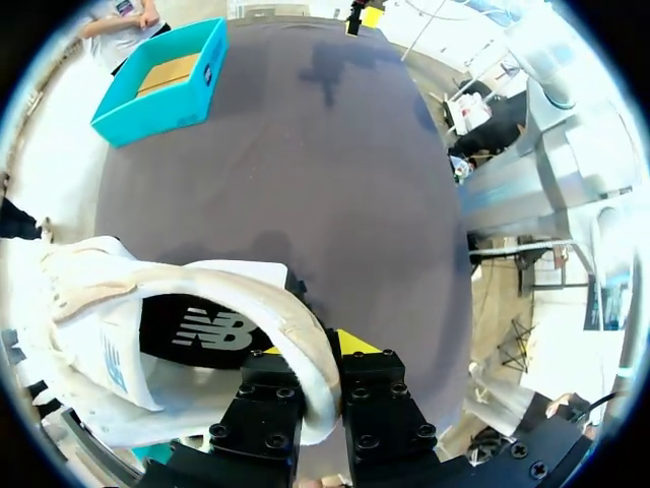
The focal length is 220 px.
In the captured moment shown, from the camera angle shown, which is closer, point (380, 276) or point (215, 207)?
point (215, 207)

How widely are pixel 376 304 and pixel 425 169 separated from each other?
0.367m

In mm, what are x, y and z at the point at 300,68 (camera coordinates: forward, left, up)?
(451, 67, 514)

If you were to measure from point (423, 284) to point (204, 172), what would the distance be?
1.778 feet

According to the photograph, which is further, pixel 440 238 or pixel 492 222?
pixel 492 222

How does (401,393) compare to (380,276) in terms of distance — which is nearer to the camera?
(401,393)

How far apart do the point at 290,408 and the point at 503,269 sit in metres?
2.344

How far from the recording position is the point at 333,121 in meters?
0.450

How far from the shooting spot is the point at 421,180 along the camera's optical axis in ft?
1.597

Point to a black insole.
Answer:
[202, 331]

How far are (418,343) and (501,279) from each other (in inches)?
73.65

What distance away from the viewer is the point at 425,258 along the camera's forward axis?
0.466 meters

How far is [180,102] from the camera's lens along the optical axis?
290mm

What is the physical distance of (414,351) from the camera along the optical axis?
44.2cm

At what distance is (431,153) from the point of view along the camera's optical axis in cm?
50.7

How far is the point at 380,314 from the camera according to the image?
0.429 meters

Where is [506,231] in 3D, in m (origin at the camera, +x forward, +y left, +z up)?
(0.643, -0.749, 0.072)

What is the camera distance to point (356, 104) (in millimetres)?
472
